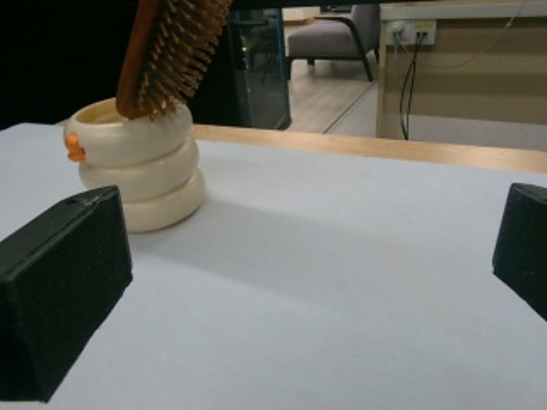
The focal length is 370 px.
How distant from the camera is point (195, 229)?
0.329 m

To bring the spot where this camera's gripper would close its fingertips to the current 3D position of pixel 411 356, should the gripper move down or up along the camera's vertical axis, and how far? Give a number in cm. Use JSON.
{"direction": "down", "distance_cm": 7.7}

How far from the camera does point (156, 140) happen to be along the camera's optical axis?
0.966 ft

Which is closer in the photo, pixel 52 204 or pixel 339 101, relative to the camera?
pixel 52 204

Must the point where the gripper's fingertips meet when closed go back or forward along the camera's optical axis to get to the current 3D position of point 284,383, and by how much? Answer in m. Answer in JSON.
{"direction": "forward", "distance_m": 0.085}

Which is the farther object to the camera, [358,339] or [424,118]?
[424,118]

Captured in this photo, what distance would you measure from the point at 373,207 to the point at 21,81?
4.406ft

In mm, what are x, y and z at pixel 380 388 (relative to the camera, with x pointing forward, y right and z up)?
(188, 55, -94)

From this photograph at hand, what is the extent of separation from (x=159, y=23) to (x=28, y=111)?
1279 mm

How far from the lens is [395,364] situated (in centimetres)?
19.8

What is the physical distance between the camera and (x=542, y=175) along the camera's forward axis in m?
0.344

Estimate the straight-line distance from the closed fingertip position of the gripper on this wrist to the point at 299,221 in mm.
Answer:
213

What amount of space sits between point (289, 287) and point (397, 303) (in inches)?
2.81

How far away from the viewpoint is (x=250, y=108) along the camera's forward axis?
1752 millimetres

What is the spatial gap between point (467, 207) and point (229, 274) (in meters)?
0.208

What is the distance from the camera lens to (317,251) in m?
0.286

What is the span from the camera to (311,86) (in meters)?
3.275

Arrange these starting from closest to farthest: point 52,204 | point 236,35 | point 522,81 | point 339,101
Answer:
point 52,204
point 522,81
point 236,35
point 339,101

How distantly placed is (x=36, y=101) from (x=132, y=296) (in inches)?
51.37

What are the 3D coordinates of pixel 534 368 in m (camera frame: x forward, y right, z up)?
(0.186, 0.134, -0.084)

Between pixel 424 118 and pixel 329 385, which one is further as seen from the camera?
pixel 424 118

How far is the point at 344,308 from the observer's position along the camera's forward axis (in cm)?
23.5

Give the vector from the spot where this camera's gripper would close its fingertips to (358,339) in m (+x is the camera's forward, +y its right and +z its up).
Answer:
(0.103, 0.037, -0.072)

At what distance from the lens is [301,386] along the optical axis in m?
0.194

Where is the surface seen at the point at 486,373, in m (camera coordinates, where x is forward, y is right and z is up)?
(0.187, 0.110, -0.087)

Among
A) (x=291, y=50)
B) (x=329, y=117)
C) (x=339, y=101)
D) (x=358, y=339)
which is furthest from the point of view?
(x=291, y=50)

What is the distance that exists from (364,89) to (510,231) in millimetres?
3196
